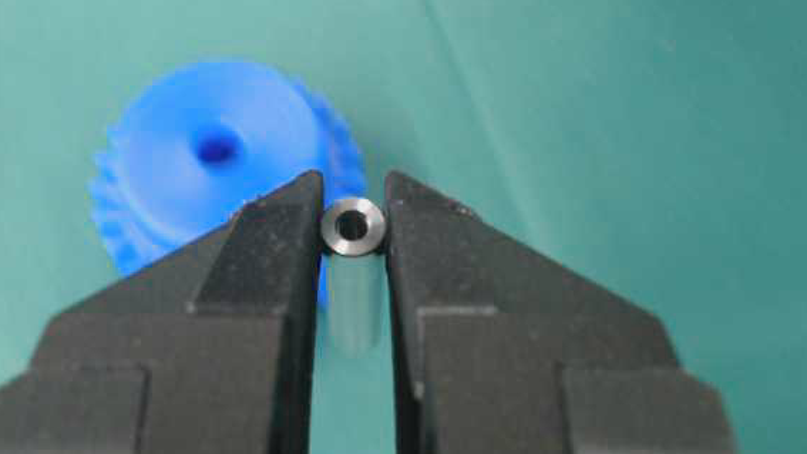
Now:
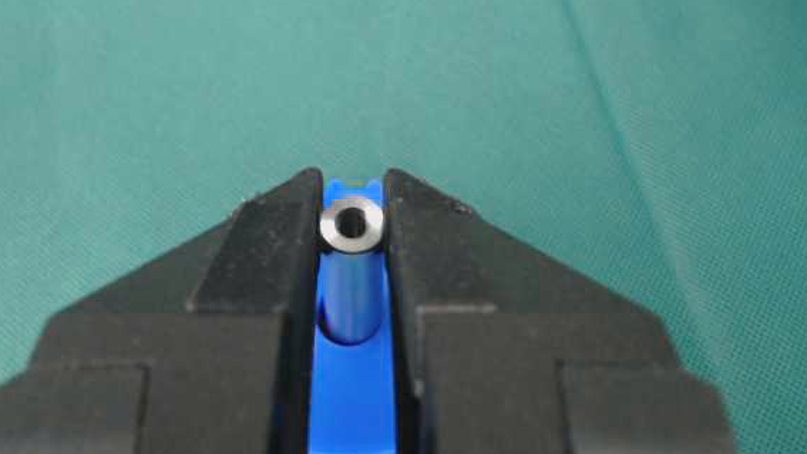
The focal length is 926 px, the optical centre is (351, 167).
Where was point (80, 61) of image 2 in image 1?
[16, 9]
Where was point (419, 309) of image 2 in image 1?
on the gripper
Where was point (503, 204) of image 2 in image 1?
[354, 92]
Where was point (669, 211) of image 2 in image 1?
[483, 88]
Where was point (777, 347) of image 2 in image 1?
[563, 179]
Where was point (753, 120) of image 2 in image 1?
[550, 19]
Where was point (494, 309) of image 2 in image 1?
on the gripper
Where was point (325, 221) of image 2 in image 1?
moved
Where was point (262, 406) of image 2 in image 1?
on the gripper
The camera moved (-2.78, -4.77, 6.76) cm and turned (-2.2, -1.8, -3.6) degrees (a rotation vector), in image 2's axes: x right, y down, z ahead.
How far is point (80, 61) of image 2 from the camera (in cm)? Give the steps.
In image 1: (16, 9)
Lens distortion: small
Corrected for the turn = (16, 9) rotated by (2.2, 1.8, 3.6) degrees = (58, -46)
Disparity in y = -46 − 61 = -107 px
Pixels from centre = -46 − 167 = -213 px
Depth = (focal length × move down − pixels from centre × move ahead) / disparity = (926 × (-4.77) − (-213) × 6.76) / (-107) = (-4417.02 − (-1439.88)) / (-107) = -2977.14 / (-107) = 27.8 cm
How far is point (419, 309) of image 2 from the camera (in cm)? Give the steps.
In image 1: it moves with the camera, so can't triangulate
Depth by eye ≈ 10.2 cm
